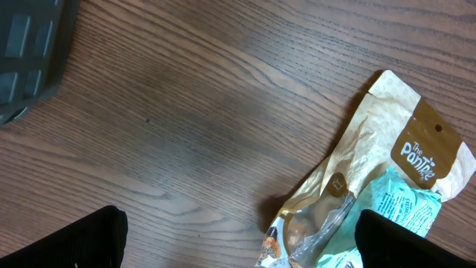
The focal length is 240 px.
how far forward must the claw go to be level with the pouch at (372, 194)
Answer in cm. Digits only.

8.8

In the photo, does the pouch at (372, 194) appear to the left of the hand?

no

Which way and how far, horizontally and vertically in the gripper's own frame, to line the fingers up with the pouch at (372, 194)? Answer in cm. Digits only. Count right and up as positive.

(11.3, -6.2)

